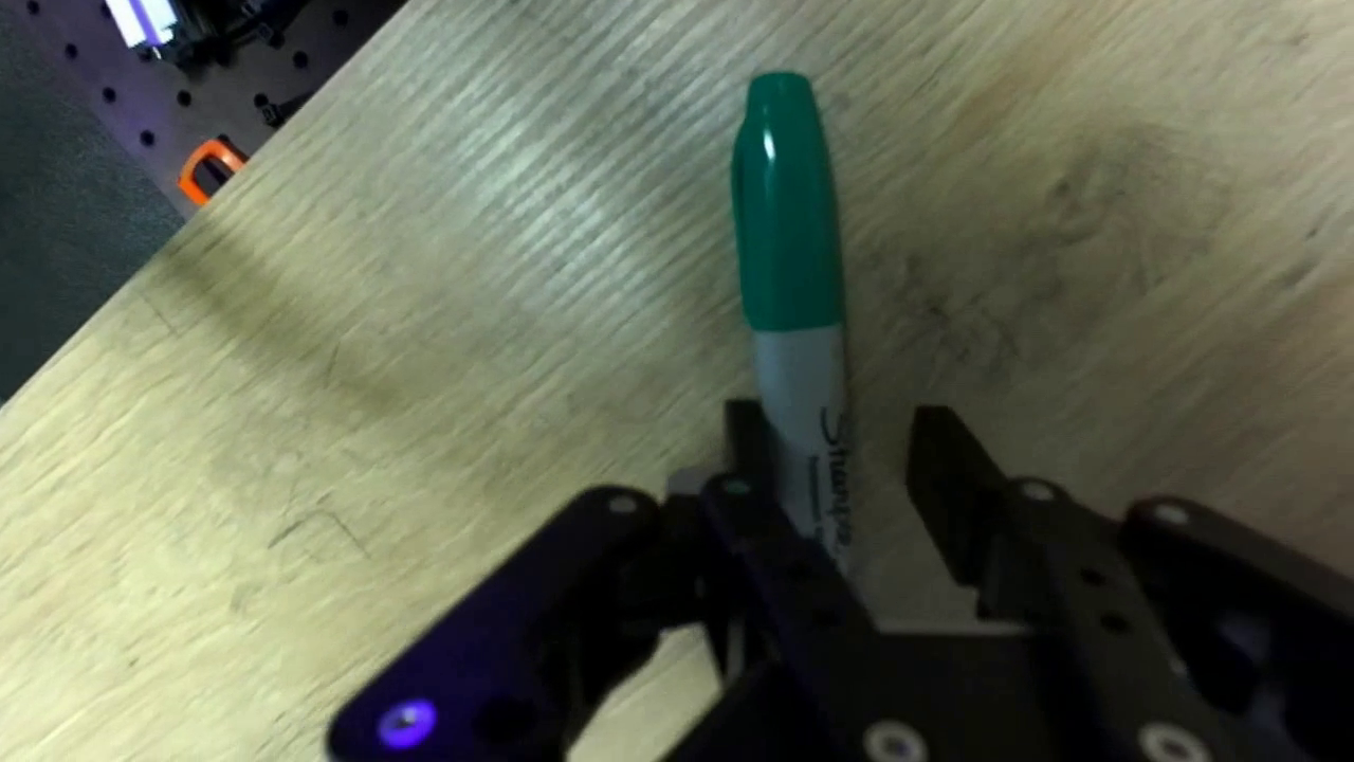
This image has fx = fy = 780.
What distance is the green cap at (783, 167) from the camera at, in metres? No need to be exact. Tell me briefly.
The distance from the camera to the green cap at (783, 167) is 0.16 metres.

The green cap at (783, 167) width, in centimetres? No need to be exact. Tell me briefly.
A gripper closing on the green cap at (783, 167) needs an opening of about 2 centimetres.

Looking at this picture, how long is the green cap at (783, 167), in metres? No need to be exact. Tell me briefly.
Measured along its longest side, the green cap at (783, 167) is about 0.05 metres.

